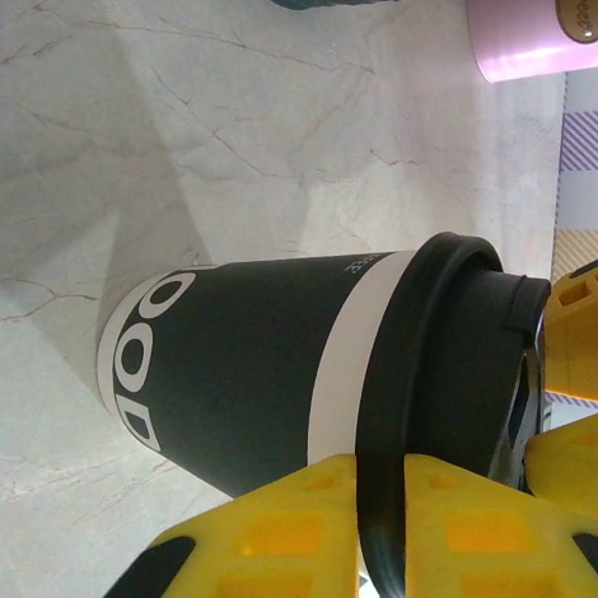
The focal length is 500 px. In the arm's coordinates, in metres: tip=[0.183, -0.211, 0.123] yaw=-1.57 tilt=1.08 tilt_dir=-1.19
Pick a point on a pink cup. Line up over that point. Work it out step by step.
Pink cup: pixel (587, 32)
Going straight down, the gripper lands at: (264, 451)
Offset right in the picture ≈ 0.319 m
Offset up in the picture ≈ 0.188 m
Picture right, in the arm's axes = (cos(yaw), sin(yaw)) = (cos(-1.57), sin(-1.57)) = (0.001, -1.000)
Picture up, in the arm's axes = (-sin(yaw), cos(yaw)) = (1.000, 0.001)
Move = offset right × picture right + offset up × picture up = 0.319 × (0.001, -1.000) + 0.188 × (1.000, 0.001) = (0.188, -0.319) m
Target = tip + move = (0.183, -0.211) + (0.188, -0.319) = (0.371, -0.530) m
Distance to move = √(0.188² + (-0.319)²) = 0.370 m
Lined up before the move (within 0.02 m)? 0.370 ≥ 0.02, so no
